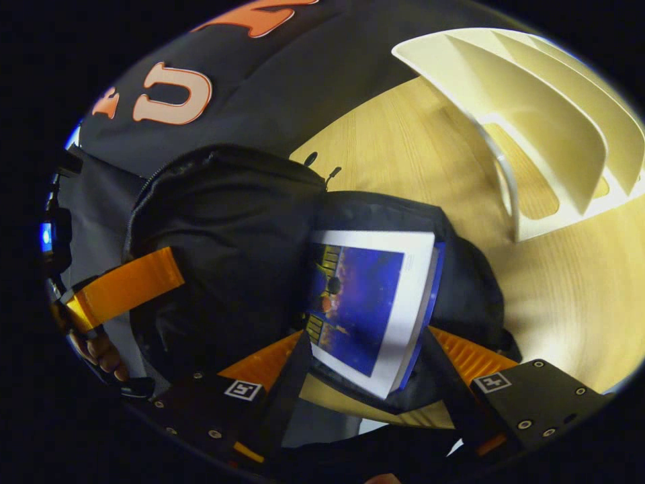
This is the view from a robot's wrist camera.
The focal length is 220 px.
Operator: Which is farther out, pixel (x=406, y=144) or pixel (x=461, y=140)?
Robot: pixel (x=406, y=144)
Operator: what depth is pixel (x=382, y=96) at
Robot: 428 mm
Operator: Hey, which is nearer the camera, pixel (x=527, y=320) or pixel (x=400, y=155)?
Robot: pixel (x=527, y=320)
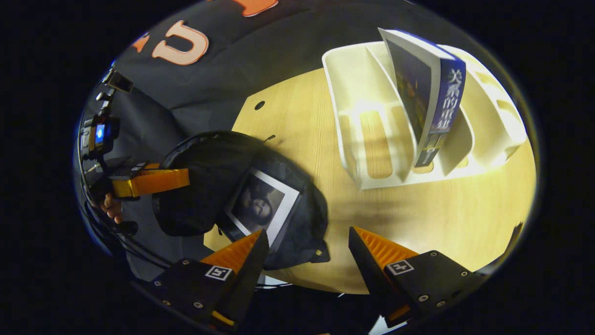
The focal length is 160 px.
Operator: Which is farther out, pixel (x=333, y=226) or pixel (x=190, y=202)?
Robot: pixel (x=333, y=226)
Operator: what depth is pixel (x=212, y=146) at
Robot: 216 mm
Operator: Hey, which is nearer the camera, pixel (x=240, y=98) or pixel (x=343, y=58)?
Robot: pixel (x=343, y=58)
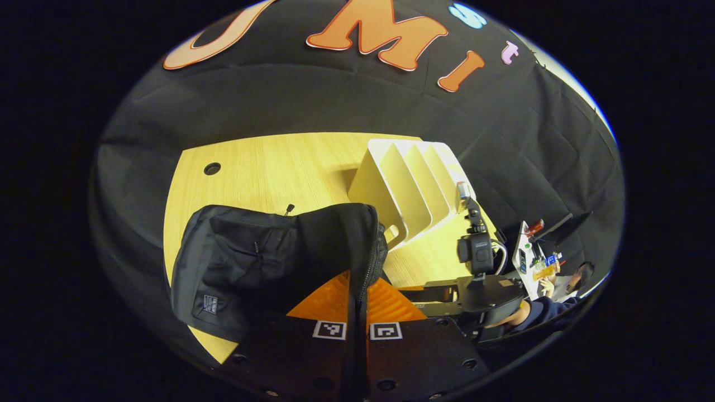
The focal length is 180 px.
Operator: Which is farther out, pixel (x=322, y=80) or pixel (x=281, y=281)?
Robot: pixel (x=322, y=80)
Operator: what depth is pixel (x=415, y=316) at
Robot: 74 mm
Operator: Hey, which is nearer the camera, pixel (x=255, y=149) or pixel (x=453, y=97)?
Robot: pixel (x=255, y=149)
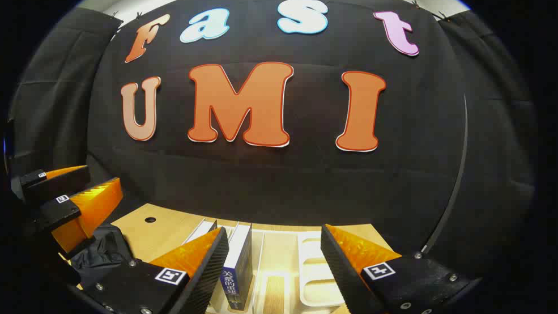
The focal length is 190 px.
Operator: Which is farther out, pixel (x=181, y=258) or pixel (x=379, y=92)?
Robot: pixel (x=379, y=92)
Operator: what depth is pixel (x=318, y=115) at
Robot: 526 mm
